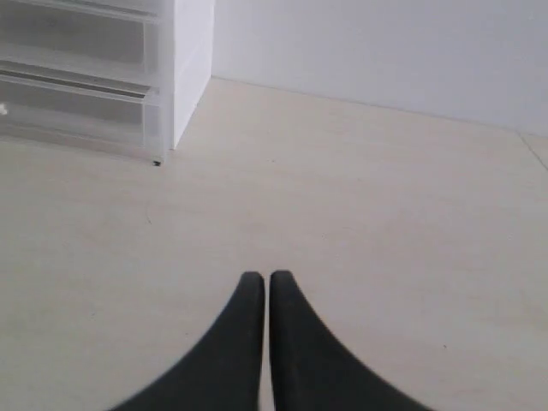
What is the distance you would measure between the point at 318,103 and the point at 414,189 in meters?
0.223

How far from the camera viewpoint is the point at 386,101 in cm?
64.5

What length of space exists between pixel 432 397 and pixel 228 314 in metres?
0.239

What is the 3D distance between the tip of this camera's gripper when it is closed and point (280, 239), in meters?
0.253

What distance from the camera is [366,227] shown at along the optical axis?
40.5cm

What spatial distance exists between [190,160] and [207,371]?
398 mm

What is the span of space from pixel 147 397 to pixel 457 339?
1.001ft

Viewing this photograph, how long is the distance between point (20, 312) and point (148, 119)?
0.736 ft

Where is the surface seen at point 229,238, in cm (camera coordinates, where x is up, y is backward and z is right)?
(-4.5, -36.5, -3.8)

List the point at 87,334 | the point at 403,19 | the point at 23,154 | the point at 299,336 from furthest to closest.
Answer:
1. the point at 403,19
2. the point at 23,154
3. the point at 87,334
4. the point at 299,336

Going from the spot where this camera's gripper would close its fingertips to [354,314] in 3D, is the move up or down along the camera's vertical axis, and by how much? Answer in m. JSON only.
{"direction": "down", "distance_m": 0.064}

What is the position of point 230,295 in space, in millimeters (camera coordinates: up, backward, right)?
(-81, -314, -31)

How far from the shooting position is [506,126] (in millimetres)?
653

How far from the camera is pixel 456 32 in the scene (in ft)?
1.909

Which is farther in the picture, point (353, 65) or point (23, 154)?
point (353, 65)

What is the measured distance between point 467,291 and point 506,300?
0.032m

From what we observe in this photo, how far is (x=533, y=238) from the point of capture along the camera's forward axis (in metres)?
0.429

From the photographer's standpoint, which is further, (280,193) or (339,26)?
(339,26)

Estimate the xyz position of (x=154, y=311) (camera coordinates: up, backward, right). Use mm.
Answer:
(-87, -295, -82)

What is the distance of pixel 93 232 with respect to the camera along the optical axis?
350 millimetres

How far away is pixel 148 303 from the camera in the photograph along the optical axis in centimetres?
30.0

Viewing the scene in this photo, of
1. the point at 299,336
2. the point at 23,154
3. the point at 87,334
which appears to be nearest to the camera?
the point at 299,336

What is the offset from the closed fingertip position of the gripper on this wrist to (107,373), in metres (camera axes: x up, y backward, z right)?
(-0.080, -0.135, -0.099)

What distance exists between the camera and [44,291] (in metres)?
0.296

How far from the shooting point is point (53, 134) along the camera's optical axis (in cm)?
44.9

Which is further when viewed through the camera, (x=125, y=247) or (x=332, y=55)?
(x=332, y=55)

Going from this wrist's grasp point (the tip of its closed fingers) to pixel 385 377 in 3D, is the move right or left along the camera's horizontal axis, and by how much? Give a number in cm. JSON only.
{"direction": "right", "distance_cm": 7.4}
